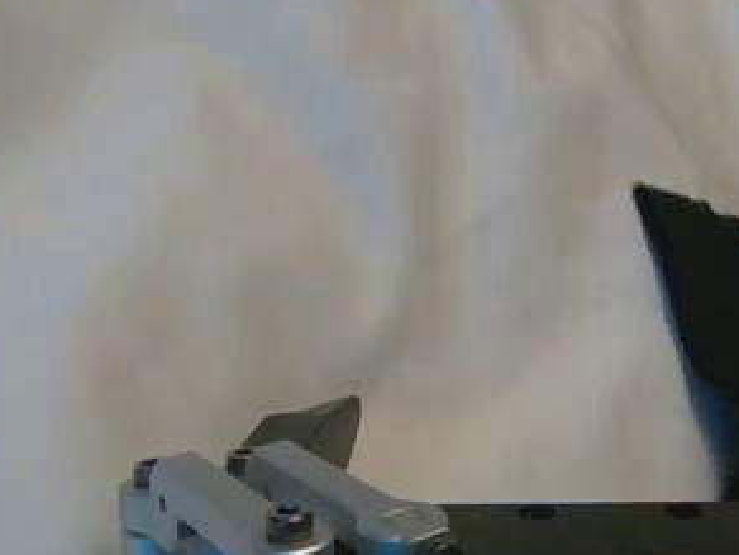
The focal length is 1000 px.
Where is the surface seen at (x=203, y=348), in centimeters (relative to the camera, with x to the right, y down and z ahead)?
(-3.1, 1.3, 20.4)

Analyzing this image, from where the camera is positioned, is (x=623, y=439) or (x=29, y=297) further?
(x=623, y=439)

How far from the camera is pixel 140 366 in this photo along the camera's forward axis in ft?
0.639

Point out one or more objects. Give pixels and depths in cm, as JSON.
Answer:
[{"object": "duvet", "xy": [231, 127], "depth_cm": 23.2}]

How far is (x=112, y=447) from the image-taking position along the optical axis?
0.185m

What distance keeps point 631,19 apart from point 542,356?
17.7cm

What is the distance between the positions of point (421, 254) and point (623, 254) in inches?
3.28

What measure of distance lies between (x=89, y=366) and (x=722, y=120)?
290 mm

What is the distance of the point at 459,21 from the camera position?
0.295 m

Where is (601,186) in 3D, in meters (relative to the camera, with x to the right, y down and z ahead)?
(0.073, -0.029, 0.309)

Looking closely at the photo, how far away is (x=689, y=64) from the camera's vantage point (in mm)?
400

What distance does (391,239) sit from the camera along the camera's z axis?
24.6 cm

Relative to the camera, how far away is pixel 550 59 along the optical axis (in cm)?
32.2

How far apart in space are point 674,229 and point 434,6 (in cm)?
10.2

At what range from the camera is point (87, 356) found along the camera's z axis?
0.190 metres

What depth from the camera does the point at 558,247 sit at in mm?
286

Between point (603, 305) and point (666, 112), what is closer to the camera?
point (603, 305)
